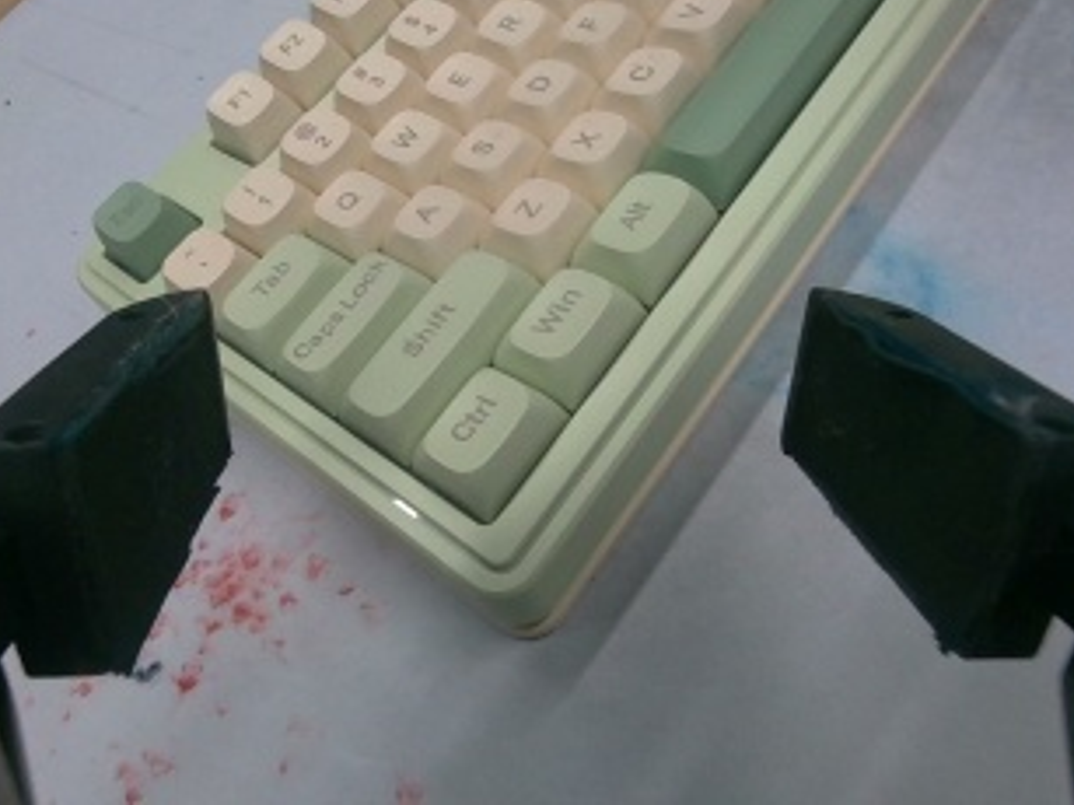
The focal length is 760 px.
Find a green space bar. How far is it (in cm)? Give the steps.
Pixel: (739, 113)
Edges: (739, 38), (809, 91)
Size in pixels = √((809 - 739)² + (91 - 38)²) = 88 px
Actual size ≈ 1.7 cm
Distance from the camera = focal length · actual size / size in pixels = 760 · 1.7 / 88 = 14.7 cm
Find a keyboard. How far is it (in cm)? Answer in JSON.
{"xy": [498, 204], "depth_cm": 14.9}
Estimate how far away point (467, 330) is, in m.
0.132
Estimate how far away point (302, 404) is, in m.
0.142
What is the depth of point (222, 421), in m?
0.102
